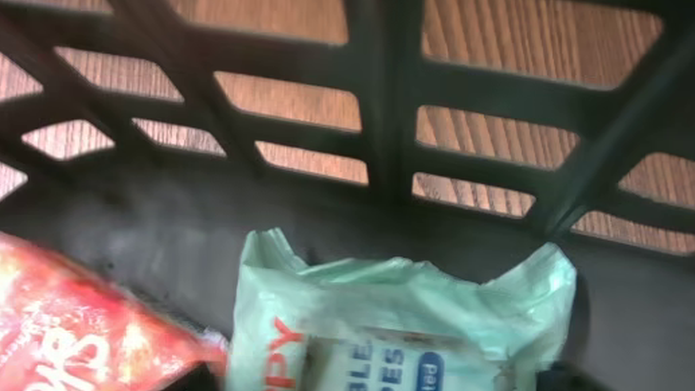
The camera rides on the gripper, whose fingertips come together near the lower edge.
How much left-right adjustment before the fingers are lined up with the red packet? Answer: It's 66mm to the left.
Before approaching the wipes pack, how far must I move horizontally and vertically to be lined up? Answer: Move the gripper 2mm to the right and 14mm up.
